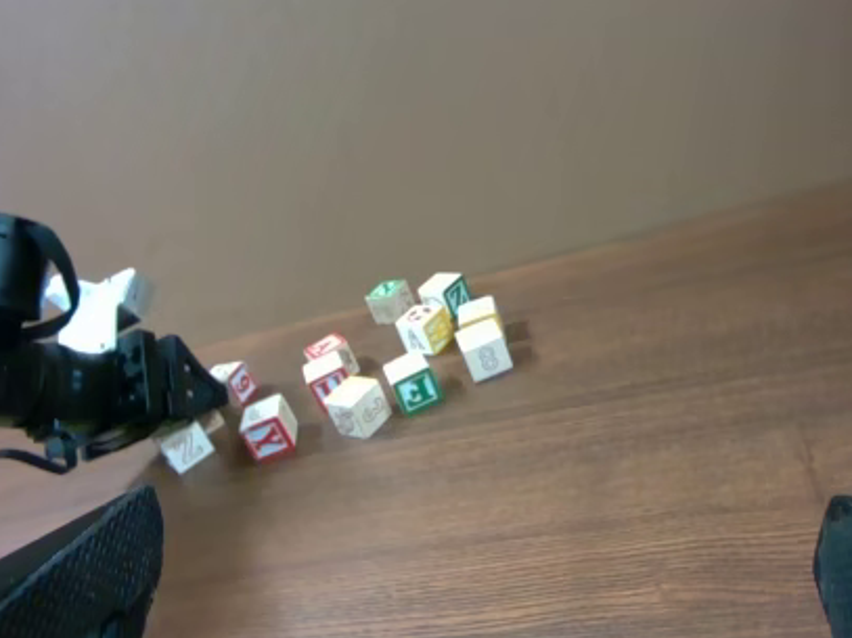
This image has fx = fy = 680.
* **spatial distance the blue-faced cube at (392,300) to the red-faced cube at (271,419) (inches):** 7
